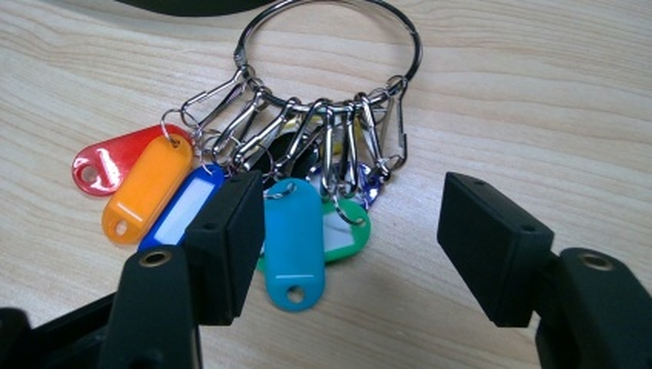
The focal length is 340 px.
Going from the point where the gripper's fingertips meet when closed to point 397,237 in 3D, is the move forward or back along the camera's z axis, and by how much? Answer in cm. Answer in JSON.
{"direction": "forward", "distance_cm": 2.2}

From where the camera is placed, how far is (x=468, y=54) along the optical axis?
0.170 metres

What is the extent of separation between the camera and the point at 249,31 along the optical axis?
16.2 cm

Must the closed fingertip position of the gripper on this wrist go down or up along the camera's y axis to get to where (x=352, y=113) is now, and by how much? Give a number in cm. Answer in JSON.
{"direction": "up", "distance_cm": 3.5}

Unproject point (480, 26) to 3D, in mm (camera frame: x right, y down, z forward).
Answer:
(83, -84, 177)

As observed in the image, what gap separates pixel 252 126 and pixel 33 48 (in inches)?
4.68

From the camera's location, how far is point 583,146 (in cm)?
15.3

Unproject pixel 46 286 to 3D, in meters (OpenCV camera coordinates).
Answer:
(-0.103, 0.038, 0.123)

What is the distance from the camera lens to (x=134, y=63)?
0.161 m

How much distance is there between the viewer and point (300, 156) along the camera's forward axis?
13.2cm

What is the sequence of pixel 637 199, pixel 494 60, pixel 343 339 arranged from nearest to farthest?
pixel 343 339
pixel 637 199
pixel 494 60

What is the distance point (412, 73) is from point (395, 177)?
1.74 inches

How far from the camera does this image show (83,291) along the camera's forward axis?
123 mm

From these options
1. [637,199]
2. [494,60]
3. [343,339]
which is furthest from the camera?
[494,60]

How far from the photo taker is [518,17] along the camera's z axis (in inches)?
7.11

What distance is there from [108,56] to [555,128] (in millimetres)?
217

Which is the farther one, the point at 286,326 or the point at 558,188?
the point at 558,188

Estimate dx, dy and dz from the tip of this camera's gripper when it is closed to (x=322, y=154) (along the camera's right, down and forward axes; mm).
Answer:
(-10, -18, 19)

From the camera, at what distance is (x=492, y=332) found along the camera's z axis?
0.122m

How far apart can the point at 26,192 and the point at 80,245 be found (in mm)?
34

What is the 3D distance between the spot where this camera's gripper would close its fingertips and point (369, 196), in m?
0.024

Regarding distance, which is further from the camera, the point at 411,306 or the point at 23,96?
the point at 23,96

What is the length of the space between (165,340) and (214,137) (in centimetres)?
10.8

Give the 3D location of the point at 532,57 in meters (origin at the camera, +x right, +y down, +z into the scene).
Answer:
(0.107, -0.065, 0.171)

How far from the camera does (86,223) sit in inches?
5.20

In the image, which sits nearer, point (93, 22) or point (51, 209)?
point (51, 209)
